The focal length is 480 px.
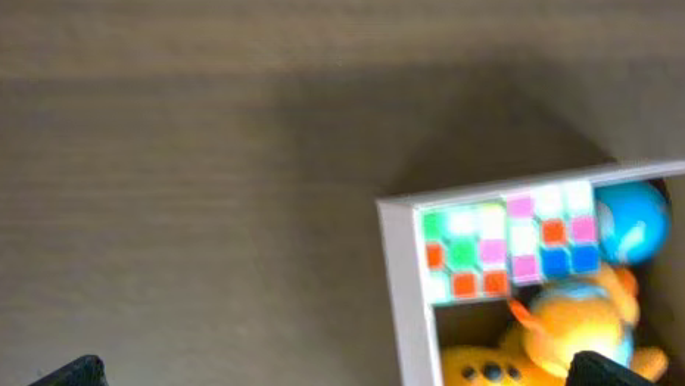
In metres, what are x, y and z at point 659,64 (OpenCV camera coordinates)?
(0.234, -0.095, 0.354)

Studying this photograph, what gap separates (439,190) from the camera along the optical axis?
341 mm

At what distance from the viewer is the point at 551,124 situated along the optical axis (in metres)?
0.347

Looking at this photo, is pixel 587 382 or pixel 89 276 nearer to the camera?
pixel 587 382

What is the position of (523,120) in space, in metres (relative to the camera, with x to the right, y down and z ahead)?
(0.130, -0.052, 0.345)

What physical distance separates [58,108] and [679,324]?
0.437 meters

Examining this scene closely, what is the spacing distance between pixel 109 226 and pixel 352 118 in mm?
182

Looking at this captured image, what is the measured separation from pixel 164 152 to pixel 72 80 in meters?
0.076

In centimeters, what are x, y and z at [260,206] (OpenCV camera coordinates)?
(-5.7, 1.0, 33.2)

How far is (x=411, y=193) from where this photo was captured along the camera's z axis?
340 millimetres

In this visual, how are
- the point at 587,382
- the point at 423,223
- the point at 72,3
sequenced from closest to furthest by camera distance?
the point at 587,382, the point at 423,223, the point at 72,3

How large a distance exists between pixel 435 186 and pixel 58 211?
0.849 feet

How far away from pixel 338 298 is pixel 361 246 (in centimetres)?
4.0

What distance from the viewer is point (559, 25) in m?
0.347

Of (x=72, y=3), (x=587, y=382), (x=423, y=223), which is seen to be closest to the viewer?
(x=587, y=382)

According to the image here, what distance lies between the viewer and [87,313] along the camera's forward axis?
0.322 metres

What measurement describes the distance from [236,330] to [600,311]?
233mm

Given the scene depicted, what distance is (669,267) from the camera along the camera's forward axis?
312 mm

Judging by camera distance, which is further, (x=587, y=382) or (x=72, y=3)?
(x=72, y=3)

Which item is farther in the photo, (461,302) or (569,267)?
(461,302)

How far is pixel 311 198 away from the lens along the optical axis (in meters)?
0.335

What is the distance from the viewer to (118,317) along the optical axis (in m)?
0.324

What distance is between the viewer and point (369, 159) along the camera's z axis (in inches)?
13.32
